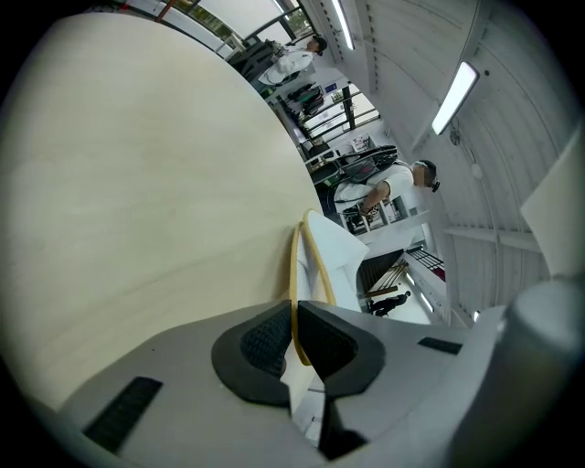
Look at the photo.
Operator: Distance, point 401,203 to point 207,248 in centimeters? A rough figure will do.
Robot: roughly 318 cm
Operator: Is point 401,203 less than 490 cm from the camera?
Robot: yep
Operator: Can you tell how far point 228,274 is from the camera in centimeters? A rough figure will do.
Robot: roughly 13 cm
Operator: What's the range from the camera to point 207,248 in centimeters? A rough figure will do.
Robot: roughly 12 cm
